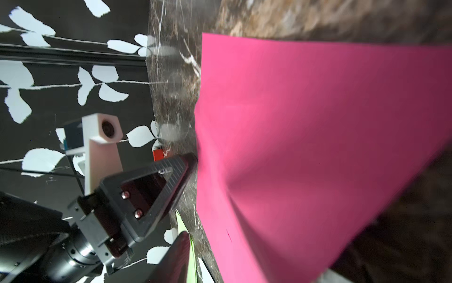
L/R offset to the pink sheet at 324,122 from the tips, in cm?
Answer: right by 3.4 cm
